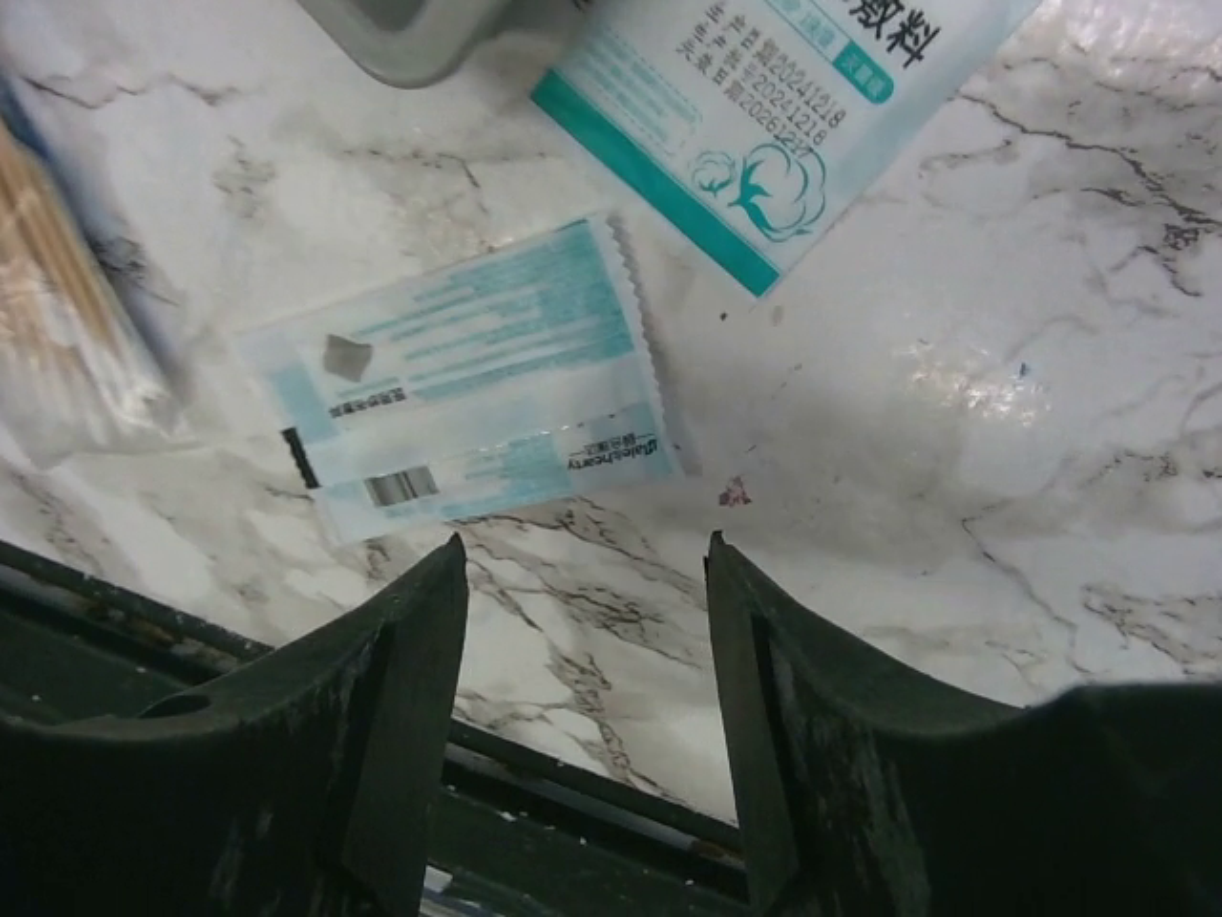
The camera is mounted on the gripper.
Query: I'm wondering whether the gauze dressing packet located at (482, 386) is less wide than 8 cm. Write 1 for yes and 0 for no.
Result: 1
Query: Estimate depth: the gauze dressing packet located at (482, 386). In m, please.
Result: 0.175 m
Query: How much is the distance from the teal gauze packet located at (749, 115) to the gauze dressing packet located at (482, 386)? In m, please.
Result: 0.082 m
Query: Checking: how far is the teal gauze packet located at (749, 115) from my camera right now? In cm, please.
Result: 13.5 cm
